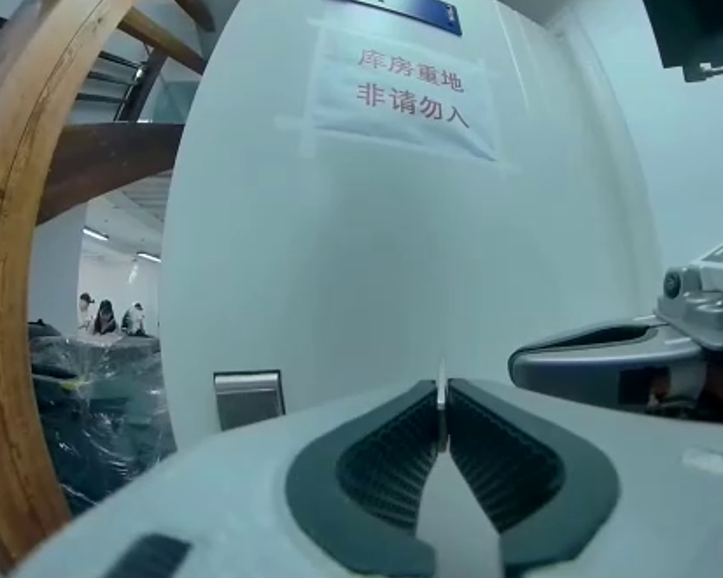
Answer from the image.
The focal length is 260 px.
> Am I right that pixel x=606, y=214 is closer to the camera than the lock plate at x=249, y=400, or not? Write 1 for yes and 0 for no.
0
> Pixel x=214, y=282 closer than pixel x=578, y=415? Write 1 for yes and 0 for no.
0
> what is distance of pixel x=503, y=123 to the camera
Close to 40.7 centimetres.
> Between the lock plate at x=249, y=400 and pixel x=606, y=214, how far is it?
I get 79.6 centimetres.
